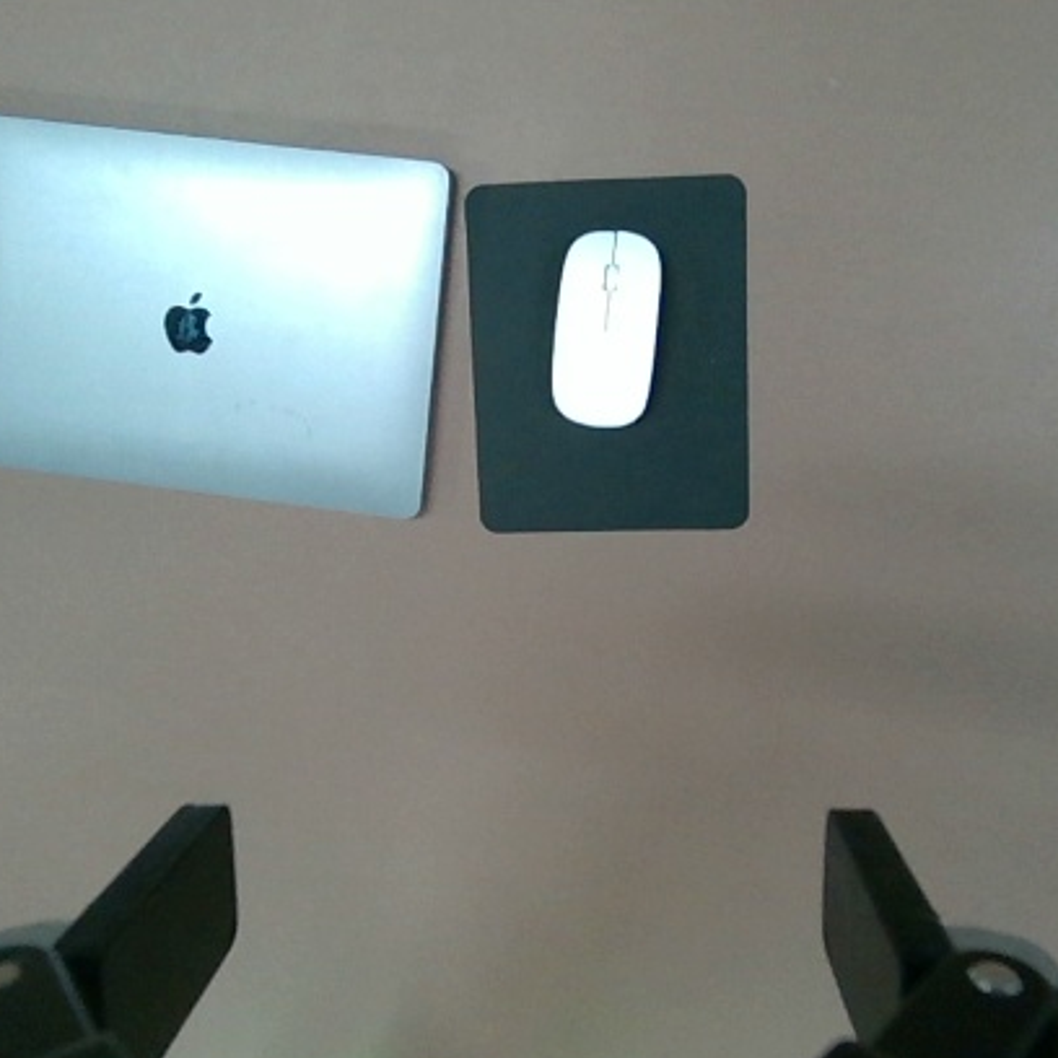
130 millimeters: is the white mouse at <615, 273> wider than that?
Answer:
no
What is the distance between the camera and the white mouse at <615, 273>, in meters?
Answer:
0.581 meters
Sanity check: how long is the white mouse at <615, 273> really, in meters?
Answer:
0.114 meters
